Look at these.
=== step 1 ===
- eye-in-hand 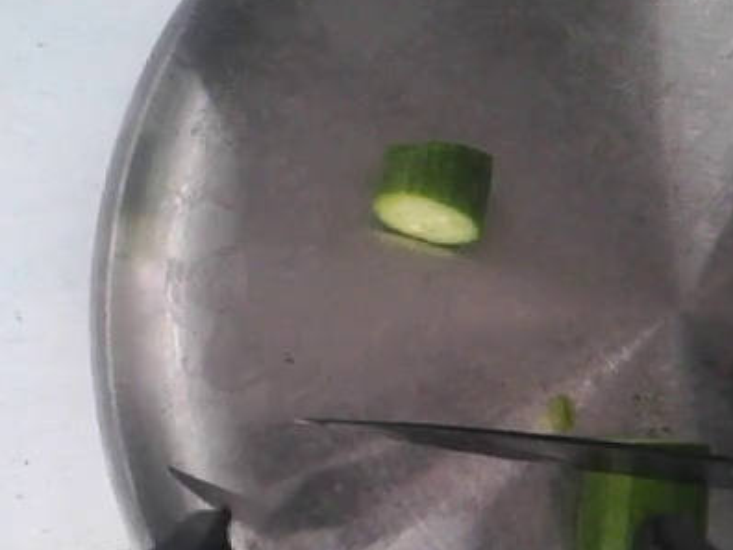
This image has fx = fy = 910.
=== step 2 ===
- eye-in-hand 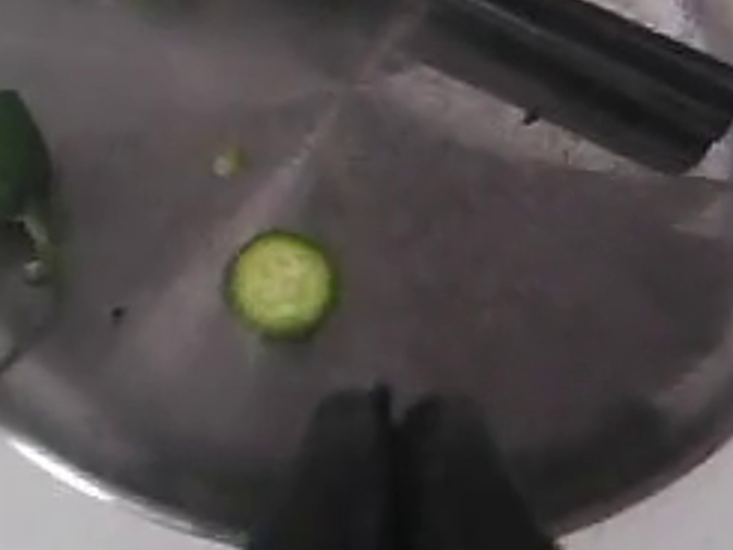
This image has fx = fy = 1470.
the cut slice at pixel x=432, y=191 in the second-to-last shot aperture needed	2.1 cm.
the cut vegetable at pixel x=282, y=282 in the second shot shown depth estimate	34.5 cm.
